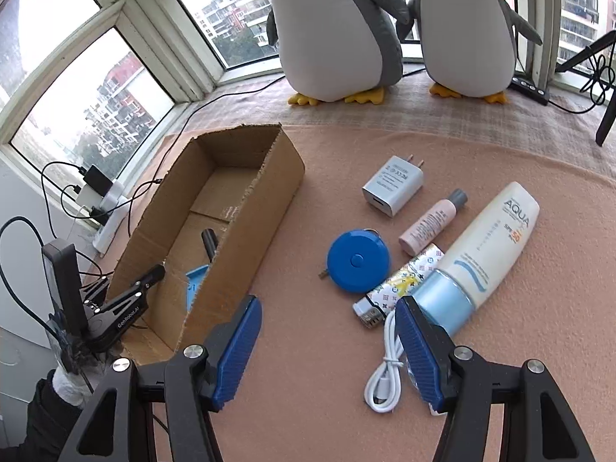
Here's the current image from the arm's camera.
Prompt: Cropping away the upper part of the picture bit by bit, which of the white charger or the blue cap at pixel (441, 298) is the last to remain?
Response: the blue cap

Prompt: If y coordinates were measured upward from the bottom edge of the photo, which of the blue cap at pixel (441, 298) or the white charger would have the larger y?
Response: the white charger

